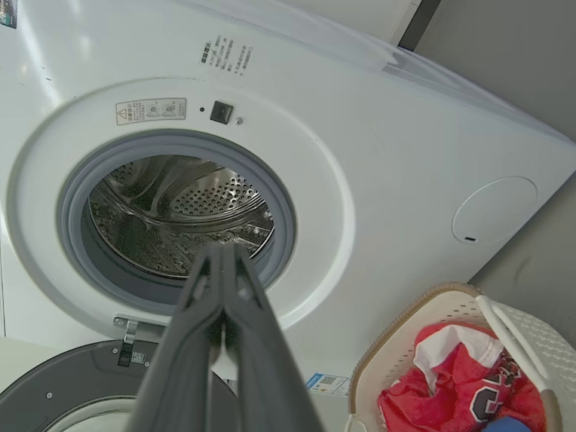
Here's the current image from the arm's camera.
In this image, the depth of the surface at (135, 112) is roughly 16.1 inches.
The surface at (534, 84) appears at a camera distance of 26.2 inches.
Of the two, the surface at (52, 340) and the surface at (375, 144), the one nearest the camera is the surface at (375, 144).
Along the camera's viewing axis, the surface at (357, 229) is 21.0 inches out.
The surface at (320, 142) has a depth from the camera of 17.8 inches.
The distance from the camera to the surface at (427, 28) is 38.4 inches.
